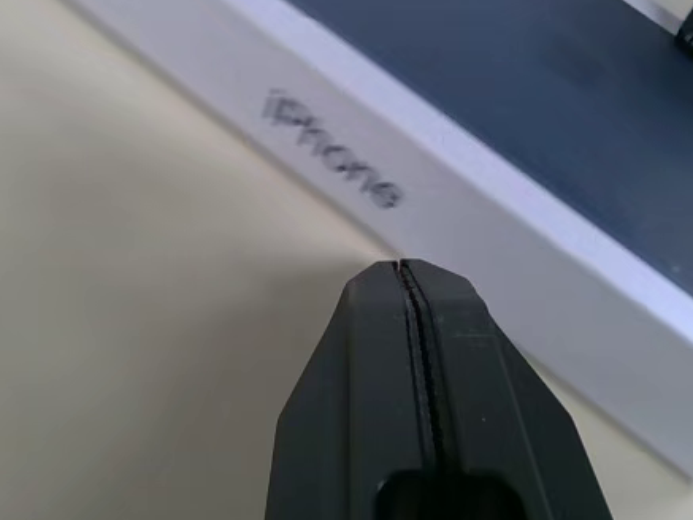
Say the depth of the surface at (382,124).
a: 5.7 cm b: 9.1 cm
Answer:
b: 9.1 cm
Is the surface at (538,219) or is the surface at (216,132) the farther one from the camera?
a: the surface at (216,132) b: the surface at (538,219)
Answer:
a: the surface at (216,132)
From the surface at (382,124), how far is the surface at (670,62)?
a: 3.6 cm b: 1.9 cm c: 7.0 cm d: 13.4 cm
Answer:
c: 7.0 cm
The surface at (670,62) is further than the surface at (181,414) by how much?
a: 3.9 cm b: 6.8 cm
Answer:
a: 3.9 cm
